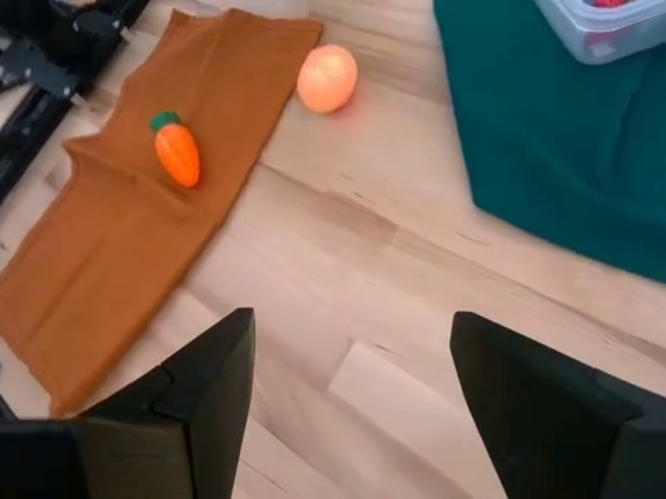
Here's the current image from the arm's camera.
Estimate how much forward motion is left before the fingertips come level with the carrot. Something like 35.2 cm.
lateral/vertical alignment correction for the carrot 13.8 cm left and 0.5 cm up should do it.
hmm, the orange cloth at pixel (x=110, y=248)... left of my hand or right? Left, I think.
Along the approach axis only, how far from the fingertips to the orange cloth? Approx. 33.8 cm.
